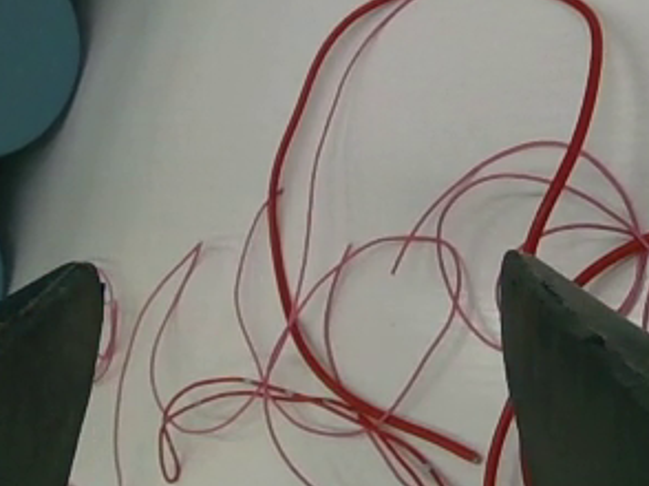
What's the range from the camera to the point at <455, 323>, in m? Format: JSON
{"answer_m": 0.264}

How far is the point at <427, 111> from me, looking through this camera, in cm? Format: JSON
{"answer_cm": 28.6}

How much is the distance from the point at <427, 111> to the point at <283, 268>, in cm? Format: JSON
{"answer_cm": 7.7}

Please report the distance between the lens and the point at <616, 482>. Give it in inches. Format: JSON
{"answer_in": 3.6}

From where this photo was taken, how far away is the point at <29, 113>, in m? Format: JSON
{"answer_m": 0.413}

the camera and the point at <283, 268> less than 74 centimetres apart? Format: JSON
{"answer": true}

